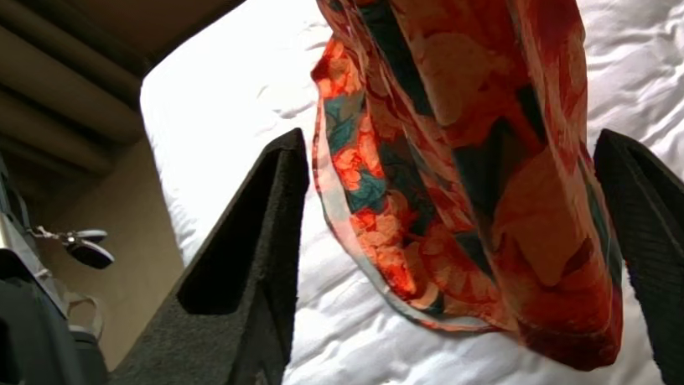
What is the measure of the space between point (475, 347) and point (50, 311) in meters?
0.428

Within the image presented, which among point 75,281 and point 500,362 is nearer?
point 500,362

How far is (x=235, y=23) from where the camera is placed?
2.950 ft

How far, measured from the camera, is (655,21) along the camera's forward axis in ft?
2.059

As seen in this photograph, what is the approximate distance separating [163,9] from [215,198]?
42.71 inches

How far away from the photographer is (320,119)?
0.777 metres

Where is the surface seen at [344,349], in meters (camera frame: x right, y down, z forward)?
(0.005, 0.184, 0.648)

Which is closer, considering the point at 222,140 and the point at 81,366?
the point at 81,366

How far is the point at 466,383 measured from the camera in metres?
0.579

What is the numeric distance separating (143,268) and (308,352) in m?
1.056

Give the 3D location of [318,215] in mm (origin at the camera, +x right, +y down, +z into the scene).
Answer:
(-28, 30, 724)

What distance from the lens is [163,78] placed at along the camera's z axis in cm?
93.3

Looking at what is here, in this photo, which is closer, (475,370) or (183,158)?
(475,370)

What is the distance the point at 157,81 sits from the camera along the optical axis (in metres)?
0.938

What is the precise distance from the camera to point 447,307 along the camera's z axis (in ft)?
2.018

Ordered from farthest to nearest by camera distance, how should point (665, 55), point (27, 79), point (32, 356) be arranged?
point (27, 79)
point (665, 55)
point (32, 356)

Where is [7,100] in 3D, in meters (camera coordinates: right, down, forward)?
(-0.835, -0.236, 1.461)

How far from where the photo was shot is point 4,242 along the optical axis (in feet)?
1.842

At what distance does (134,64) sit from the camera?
1.696 meters

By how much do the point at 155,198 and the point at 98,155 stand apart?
23.4 cm

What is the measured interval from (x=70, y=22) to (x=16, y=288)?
1176 millimetres

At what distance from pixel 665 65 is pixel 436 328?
422 mm

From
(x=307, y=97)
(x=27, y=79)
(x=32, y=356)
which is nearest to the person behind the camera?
(x=32, y=356)
